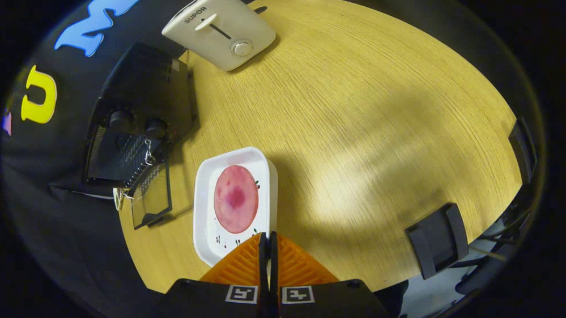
Q1. Tell me the distance from the camera to the black toaster oven at 145,89.
A1. Its depth is about 21 centimeters.

Q2. Tell me the distance from the camera to the white rectangular tray at 206,231.
A2. Its depth is about 20 centimeters.

Q3. Tell me the distance from the camera to the white pop-up toaster at 220,28.
A3. Its depth is about 18 centimeters.

Q4. Tell me the distance from the camera to the wooden table at 360,123.
A4. Its depth is about 17 centimeters.

